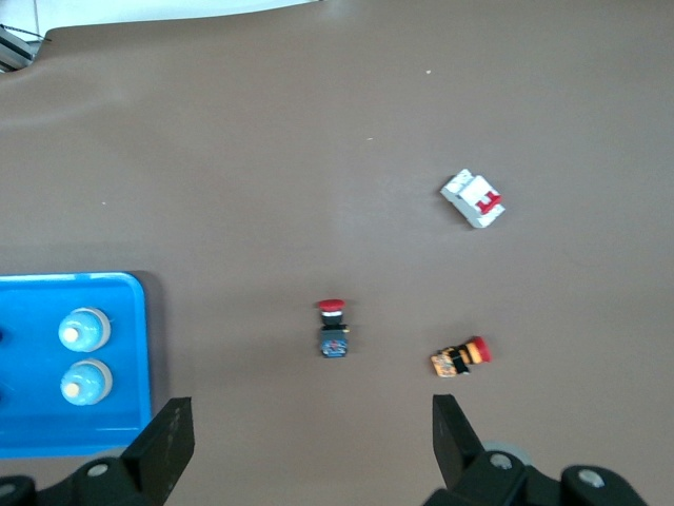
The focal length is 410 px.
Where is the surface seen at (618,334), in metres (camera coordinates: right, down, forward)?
(0.405, 0.116, 0.586)

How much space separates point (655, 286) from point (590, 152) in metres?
0.215

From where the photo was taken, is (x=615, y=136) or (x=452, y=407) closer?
(x=452, y=407)

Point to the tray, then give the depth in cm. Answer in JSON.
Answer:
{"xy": [135, 359], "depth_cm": 60.4}

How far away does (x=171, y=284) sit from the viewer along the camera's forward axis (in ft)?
1.978

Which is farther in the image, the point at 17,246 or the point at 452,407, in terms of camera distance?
the point at 17,246

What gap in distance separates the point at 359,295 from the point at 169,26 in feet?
1.589

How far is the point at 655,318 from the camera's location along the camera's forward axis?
0.584 meters

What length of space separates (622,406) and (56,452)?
0.833 metres

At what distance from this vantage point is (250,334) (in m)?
0.601

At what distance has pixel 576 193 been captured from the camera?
583 mm

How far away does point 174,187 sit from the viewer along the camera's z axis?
1.966ft

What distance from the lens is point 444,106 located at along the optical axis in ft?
1.920

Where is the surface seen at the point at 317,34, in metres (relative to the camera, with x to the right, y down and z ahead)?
(-0.032, -0.320, 0.588)

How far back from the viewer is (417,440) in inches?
23.54

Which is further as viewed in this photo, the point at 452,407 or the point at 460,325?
the point at 460,325

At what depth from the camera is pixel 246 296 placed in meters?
0.600

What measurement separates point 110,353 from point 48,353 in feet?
0.310
